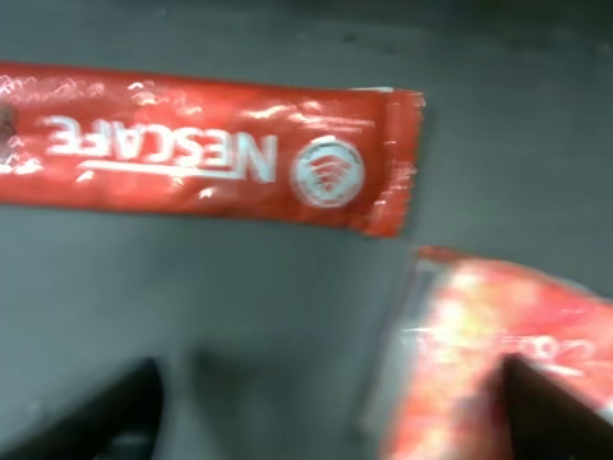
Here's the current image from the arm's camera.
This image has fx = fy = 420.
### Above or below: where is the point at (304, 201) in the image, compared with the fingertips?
Above

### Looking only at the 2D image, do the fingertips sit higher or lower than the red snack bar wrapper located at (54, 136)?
Lower

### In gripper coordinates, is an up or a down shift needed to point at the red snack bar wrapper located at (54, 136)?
Up

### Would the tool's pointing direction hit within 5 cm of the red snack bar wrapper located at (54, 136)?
No

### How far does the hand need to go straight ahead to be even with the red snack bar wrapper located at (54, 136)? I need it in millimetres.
Approximately 19 mm

